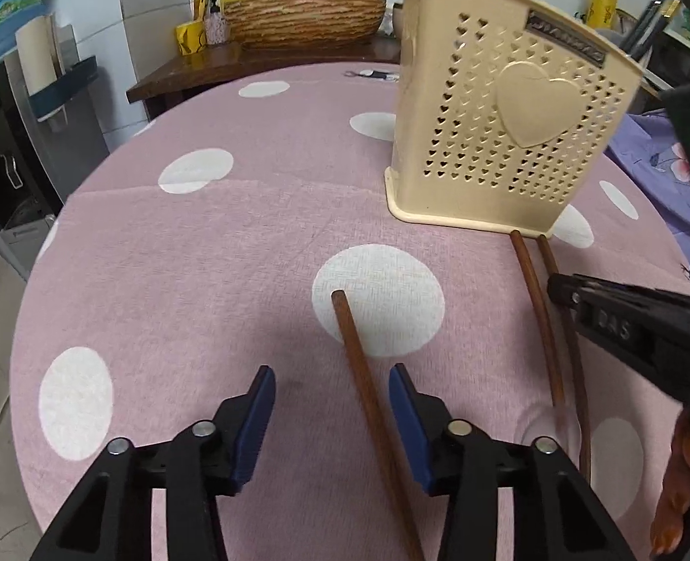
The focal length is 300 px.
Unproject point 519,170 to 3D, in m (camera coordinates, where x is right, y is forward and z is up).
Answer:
(0.106, 0.154, 0.068)

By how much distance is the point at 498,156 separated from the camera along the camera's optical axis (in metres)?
0.147

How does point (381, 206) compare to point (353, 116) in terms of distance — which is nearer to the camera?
point (381, 206)

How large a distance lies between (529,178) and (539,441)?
154mm

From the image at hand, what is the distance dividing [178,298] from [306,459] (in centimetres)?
11.0

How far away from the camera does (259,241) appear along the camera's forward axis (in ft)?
0.583

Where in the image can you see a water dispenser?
(4, 158)

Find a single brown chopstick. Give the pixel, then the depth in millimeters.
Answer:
(359, 370), 132 millimeters

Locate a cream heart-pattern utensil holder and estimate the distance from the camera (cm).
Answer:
[506,158], 14.8 cm

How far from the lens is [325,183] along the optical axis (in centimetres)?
21.2

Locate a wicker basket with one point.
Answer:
[305, 15]

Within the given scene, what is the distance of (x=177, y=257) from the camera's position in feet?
0.552

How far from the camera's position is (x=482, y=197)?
174mm

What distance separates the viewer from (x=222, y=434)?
0.233ft

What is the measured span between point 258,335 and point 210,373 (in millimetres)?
31

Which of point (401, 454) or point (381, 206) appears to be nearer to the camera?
point (401, 454)

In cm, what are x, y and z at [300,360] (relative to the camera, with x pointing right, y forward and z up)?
(-2.1, 13.6, -3.7)

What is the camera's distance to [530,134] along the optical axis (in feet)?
0.423

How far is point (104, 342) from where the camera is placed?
0.132 m

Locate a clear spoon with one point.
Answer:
(546, 425)

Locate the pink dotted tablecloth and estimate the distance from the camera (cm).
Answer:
(235, 256), 17.0 cm

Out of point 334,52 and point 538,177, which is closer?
point 538,177

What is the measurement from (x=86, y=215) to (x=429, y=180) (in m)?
0.283
